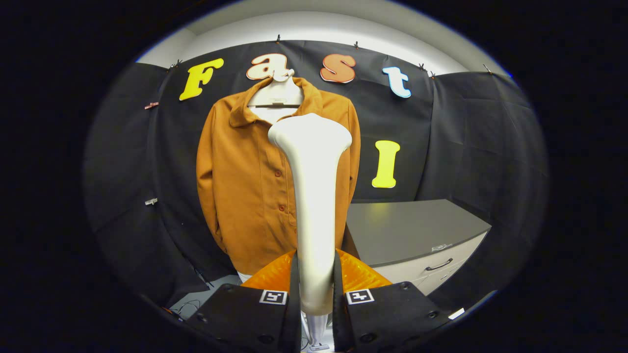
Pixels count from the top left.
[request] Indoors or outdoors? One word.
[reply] Indoors
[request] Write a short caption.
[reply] A gripper holds a white device in front of a hanging garment.
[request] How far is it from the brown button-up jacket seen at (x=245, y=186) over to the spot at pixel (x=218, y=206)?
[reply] 10.2 cm
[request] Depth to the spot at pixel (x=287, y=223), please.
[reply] 39.6 cm
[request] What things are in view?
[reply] A brown jacket, a white handheld device in a gripper, a grey-topped cabinet, colourful letters and black curtains are in view.
